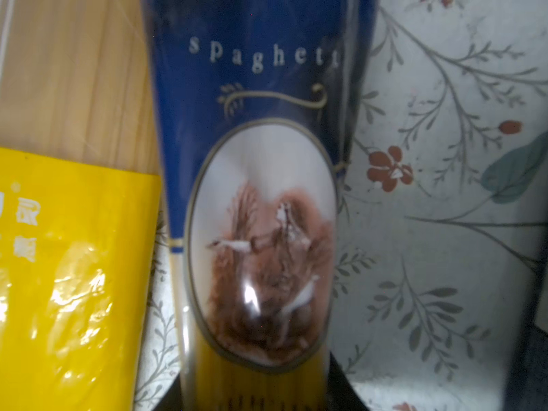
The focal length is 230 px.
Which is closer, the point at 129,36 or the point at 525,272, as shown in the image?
the point at 129,36

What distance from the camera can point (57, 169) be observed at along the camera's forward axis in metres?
0.081

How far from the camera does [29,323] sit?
8.5 centimetres

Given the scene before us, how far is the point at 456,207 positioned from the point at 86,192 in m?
0.150

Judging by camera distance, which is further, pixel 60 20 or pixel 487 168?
pixel 487 168

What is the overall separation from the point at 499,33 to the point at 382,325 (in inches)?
4.87

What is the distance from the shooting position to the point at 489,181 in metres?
0.101

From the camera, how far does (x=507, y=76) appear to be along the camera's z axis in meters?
0.098

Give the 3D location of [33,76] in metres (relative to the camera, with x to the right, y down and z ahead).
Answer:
(-0.088, -0.044, 0.078)

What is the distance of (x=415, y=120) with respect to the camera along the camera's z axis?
101 millimetres

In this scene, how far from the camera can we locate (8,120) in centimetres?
7.9

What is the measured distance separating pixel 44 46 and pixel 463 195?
17.3 cm

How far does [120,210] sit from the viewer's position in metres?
0.089

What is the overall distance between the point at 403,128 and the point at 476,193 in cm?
3.9

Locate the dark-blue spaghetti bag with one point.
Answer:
(257,106)

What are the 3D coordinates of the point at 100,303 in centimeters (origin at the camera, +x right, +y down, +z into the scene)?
(-7.2, 3.8, 9.1)

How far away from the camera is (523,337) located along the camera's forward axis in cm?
10.5
